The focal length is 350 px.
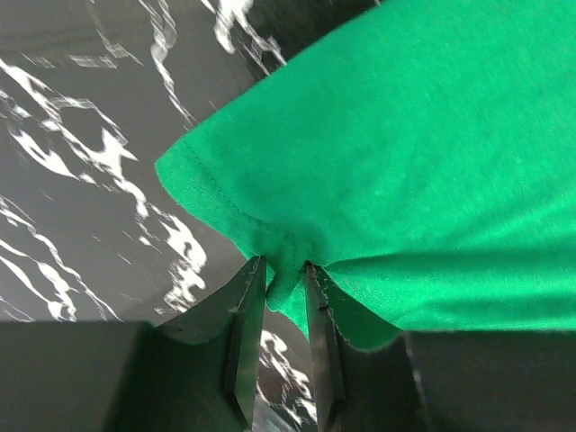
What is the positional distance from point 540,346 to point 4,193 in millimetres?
228

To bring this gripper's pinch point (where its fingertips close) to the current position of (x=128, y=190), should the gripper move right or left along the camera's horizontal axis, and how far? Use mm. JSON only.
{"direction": "left", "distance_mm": 71}

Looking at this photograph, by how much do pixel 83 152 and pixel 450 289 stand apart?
0.543 feet

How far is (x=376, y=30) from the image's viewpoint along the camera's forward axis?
9.9 centimetres

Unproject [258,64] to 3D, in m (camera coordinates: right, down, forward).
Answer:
(-0.010, -0.050, 0.113)

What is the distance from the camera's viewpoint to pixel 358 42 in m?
0.10

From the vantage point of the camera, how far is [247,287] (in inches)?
4.10

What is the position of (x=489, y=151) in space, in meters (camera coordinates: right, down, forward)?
(0.064, -0.022, 0.112)

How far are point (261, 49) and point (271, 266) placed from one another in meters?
0.09

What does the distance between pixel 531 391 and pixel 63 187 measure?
0.19 metres

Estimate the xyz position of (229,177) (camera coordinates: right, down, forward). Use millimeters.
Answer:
(-23, -16, 134)

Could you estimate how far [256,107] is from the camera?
0.12 m

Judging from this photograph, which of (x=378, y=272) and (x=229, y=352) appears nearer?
(x=229, y=352)

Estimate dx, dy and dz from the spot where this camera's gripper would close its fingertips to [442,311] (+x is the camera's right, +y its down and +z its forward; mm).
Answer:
(68, 21, 1)

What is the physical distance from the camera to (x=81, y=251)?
0.19 metres

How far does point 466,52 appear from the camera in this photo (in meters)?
0.10

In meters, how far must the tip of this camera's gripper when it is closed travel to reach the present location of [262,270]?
0.01

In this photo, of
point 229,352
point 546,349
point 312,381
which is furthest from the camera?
point 312,381

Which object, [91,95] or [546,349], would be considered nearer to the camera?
[546,349]

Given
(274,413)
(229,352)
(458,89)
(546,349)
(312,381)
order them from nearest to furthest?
(546,349), (229,352), (458,89), (312,381), (274,413)

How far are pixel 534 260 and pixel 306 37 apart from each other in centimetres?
11.2

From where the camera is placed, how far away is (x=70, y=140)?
150 millimetres

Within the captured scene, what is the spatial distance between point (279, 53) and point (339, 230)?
0.221 feet

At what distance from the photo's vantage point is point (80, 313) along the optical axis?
22.9cm

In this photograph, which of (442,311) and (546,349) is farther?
(442,311)

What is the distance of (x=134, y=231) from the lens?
17.2cm

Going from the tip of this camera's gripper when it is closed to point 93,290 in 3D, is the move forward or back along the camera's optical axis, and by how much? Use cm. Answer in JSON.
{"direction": "forward", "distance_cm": 6.0}
